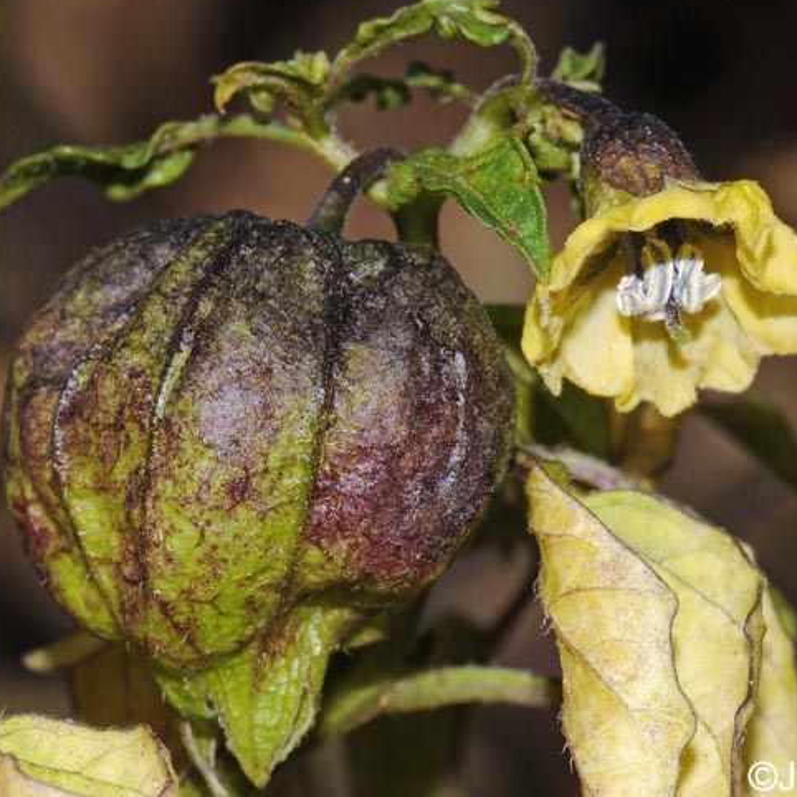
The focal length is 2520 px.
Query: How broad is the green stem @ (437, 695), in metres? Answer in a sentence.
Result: The real-world width of the green stem @ (437, 695) is close to 0.002 m.
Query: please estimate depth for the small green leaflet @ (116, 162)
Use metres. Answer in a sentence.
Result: Along the camera's viewing axis, the small green leaflet @ (116, 162) is 0.139 m out.
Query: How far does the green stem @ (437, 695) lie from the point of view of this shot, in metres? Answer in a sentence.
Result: The green stem @ (437, 695) is at a depth of 0.140 m.
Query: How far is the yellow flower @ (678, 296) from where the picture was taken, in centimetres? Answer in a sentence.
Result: The depth of the yellow flower @ (678, 296) is 13.0 cm.
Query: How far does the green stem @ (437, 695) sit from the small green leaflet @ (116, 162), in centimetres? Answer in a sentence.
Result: The straight-line distance between the small green leaflet @ (116, 162) and the green stem @ (437, 695) is 3.4 cm.
